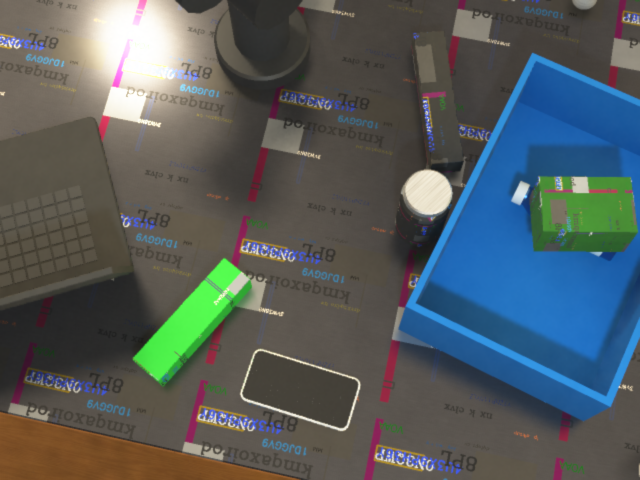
Work out how far the phone at pixel (300,389) is from the camera's viewpoint. Use m. Return JSON.
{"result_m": 1.22}
the depth at the jar at pixel (423,207) (m)? Return JSON.
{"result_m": 1.17}
Which is closer to where the photo was taken from, the point at (223,468) or the box at pixel (582,214)? Return JSON.
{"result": "box at pixel (582,214)"}
Less than 0.6 m between the lens and the point at (277,108)? Return JSON.
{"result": false}
Tell me the distance between the camera and the point at (254,402). Use m. Return JSON.
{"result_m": 1.21}
What depth would a depth sensor at the camera report for the point at (419,69) (m)? Return JSON.
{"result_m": 1.33}
What is the distance between the camera and the point at (485,251) (m)? Return JSON.
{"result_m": 1.28}
Estimate, in the real 3D scene, the distance from the box at pixel (582,214) to the phone at pixel (300,389). Use m. Return JSON.
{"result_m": 0.41}
